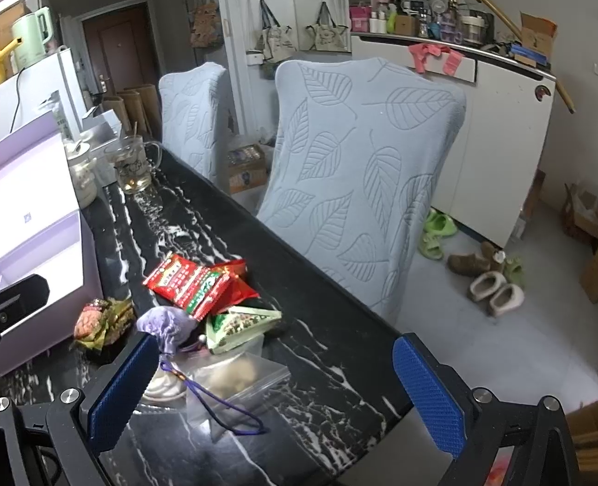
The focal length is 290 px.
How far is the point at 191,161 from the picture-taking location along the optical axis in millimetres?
800

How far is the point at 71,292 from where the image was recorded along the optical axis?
0.248 meters

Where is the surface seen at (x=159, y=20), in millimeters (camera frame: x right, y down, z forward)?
(-1704, -2891, 2487)

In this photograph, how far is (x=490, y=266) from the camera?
119.2 centimetres

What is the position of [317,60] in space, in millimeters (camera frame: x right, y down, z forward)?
(182, -1515, 2022)

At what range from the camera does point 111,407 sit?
2.40 inches

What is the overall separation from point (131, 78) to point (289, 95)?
11.988ft

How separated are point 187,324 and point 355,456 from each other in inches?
7.57

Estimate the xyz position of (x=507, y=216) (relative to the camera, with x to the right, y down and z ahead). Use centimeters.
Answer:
(108.9, -14.3, 119.2)

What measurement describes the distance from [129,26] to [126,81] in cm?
81.2

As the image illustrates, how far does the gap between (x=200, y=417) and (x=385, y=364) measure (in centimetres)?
17.1

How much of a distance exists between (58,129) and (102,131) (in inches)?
4.56

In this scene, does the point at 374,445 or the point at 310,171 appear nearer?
the point at 374,445

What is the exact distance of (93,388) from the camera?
0.061m

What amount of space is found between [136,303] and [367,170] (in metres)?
0.450

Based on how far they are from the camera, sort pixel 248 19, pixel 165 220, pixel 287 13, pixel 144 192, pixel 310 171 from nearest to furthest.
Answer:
pixel 165 220 → pixel 144 192 → pixel 310 171 → pixel 248 19 → pixel 287 13

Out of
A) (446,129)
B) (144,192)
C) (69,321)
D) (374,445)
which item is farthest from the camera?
(144,192)

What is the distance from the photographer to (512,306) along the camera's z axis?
1.008 m

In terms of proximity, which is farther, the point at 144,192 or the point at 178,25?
the point at 178,25

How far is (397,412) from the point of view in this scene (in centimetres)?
20.7

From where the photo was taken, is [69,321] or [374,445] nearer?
[374,445]

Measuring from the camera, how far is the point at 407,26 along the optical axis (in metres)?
1.110

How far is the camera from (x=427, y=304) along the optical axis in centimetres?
115.4
